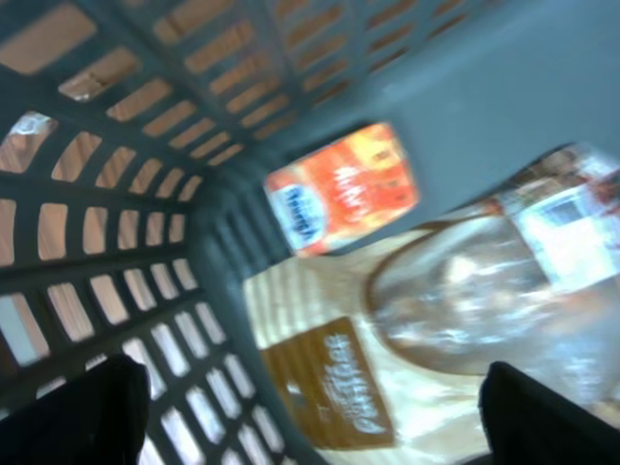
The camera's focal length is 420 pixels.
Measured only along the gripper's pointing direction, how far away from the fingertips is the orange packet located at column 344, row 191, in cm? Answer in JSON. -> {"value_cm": 16.3}
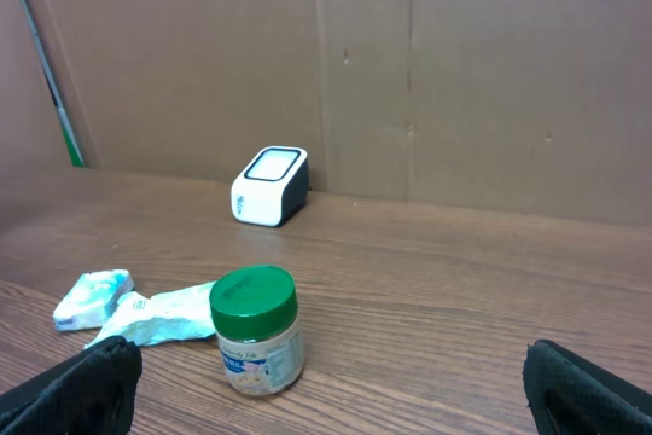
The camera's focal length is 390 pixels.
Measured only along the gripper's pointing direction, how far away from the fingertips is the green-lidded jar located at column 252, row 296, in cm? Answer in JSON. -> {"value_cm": 17.0}
